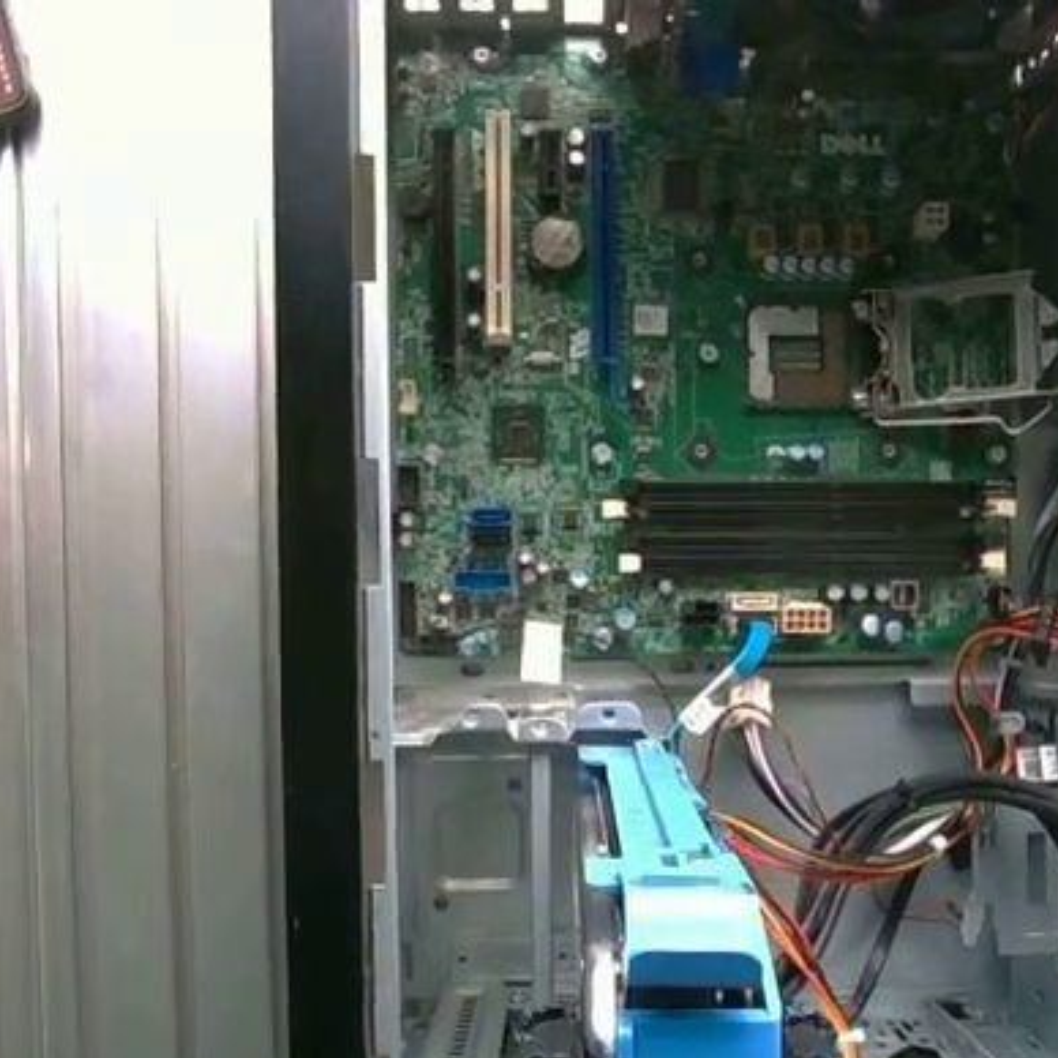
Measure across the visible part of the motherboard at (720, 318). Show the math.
Actual size ≈ 23.0 cm
Edges: (718, 651), (722, 60)
Size in the image = √((722 − 718)² + (651 − 60)²) = 591 px
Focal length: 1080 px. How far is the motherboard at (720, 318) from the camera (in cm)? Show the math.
Depth = focal length × actual size / size in the image = 1080 × 23.0 / 591 = 42.0 cm
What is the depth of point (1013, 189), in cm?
42.4
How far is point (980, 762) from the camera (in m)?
0.41
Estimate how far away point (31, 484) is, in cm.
43.0
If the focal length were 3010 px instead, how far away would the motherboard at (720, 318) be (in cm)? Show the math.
Depth = focal length × actual size / size in the image = 3010 × 23.0 / 591 = 117.1 cm
